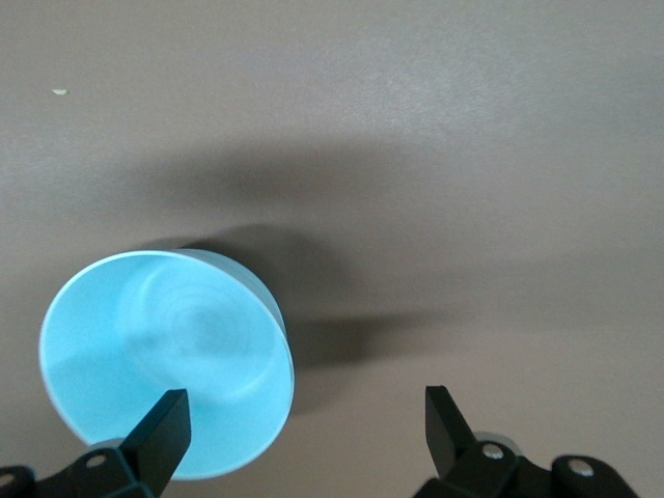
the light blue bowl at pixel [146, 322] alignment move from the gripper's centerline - left by 3.7 inches, up by 0.5 inches
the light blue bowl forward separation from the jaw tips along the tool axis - 2.5 inches
